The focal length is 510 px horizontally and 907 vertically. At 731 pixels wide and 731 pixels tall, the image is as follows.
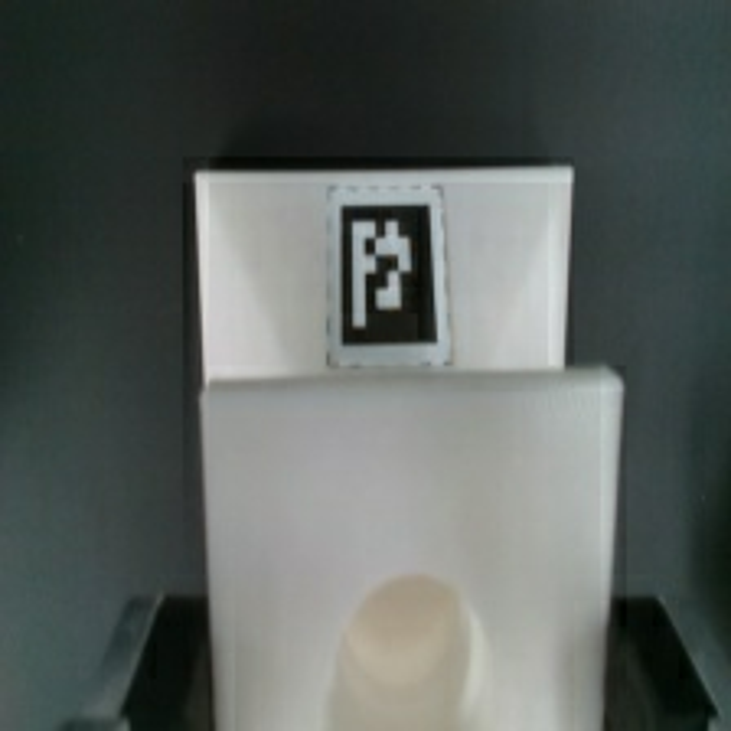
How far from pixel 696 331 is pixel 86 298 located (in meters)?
0.156

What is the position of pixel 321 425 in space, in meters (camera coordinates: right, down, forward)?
(-0.007, 0.005, 0.069)

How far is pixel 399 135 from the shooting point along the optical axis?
0.415 ft

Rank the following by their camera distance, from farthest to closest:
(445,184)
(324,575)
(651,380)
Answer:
(651,380) → (445,184) → (324,575)

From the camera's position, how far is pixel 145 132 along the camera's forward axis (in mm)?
124

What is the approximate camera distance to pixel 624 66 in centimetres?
12.7

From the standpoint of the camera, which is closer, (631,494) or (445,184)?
(445,184)

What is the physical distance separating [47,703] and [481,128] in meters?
0.144

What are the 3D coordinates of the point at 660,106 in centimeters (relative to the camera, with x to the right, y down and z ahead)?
(7.2, -3.6, 12.9)

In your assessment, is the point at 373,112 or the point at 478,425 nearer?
the point at 478,425

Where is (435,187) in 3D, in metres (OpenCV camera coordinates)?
(0.015, -0.022, 0.115)

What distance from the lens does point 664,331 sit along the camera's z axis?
0.444 ft

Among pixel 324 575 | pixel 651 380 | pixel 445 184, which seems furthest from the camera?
pixel 651 380

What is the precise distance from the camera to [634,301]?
0.134 metres

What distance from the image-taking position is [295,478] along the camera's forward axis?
0.068 meters

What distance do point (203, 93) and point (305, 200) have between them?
0.105 ft

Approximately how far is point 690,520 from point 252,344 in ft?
0.395

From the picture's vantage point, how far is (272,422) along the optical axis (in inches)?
2.47

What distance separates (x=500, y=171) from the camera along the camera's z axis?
11.8 centimetres

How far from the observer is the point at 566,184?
0.122m

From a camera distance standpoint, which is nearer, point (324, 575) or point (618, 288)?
point (324, 575)

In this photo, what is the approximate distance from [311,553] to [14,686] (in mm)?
119
